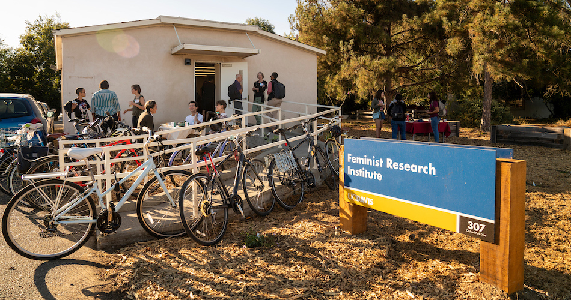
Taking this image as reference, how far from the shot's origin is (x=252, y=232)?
4375mm

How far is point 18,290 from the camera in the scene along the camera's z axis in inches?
125

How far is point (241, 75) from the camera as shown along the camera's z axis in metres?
11.7

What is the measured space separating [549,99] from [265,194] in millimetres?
24443

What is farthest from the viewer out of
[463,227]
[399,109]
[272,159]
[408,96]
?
[408,96]

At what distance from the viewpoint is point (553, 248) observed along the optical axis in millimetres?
4012

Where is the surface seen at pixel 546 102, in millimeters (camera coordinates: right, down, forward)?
(16713, -3065, 23609)

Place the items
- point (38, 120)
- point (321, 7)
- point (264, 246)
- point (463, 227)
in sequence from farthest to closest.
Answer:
point (321, 7) → point (38, 120) → point (264, 246) → point (463, 227)

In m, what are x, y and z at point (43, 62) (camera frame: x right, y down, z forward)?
(-20.27, -7.33, 30.84)

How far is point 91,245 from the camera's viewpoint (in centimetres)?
420

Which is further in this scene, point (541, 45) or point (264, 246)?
point (541, 45)

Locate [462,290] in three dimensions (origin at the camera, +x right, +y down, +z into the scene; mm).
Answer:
(1467, 1168, 3051)

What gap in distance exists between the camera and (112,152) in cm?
686

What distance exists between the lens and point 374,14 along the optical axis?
17.1m

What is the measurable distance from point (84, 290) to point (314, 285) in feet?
6.55

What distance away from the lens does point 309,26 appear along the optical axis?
16.7 meters

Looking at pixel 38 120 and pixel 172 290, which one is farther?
pixel 38 120

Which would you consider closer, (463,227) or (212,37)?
(463,227)

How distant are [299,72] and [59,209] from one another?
11353mm

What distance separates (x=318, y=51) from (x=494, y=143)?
7322 millimetres

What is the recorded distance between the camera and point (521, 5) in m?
13.0

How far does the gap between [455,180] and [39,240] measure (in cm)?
439

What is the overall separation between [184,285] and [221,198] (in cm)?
136
